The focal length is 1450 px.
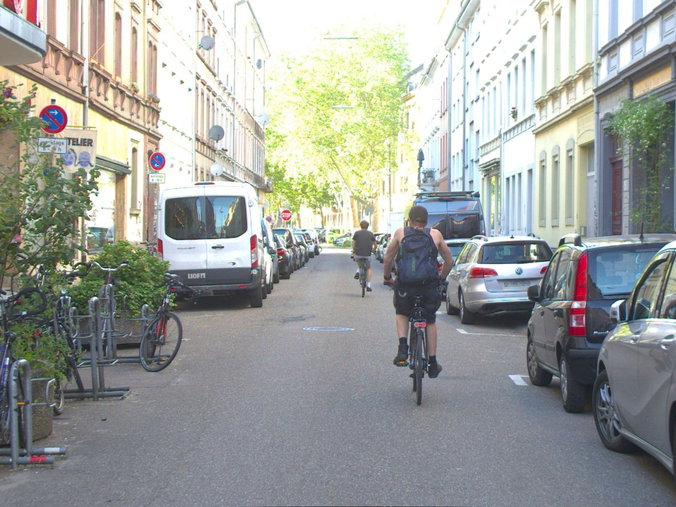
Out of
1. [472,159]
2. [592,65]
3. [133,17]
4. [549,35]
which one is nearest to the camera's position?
[592,65]

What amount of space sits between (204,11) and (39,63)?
33348 mm

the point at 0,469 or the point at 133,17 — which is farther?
the point at 133,17

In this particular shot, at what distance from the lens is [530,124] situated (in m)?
48.5

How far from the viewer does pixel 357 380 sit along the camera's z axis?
48.2 ft

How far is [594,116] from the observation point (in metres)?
35.1

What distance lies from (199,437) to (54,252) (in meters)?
1.72

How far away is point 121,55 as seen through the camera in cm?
3691

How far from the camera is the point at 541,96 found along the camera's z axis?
46234 millimetres

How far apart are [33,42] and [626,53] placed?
48.2 feet

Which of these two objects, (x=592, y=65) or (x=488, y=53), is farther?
(x=488, y=53)

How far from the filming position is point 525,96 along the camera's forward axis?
5060cm

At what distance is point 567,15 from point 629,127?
517 inches

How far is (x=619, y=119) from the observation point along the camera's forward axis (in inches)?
1234

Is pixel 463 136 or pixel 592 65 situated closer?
pixel 592 65

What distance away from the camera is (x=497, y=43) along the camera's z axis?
60710mm

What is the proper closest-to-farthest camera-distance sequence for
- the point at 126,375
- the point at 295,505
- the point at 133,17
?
the point at 295,505, the point at 126,375, the point at 133,17

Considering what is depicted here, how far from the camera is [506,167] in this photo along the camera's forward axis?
183 ft

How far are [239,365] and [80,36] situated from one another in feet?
56.5

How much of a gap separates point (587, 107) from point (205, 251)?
1193cm

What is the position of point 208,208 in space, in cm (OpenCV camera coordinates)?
(-252, -88, 2820)

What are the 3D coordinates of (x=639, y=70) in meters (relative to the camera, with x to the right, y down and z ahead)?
(5.97, -3.60, 28.62)

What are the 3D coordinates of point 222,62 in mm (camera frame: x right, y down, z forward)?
(-5085, -8316, 63566)
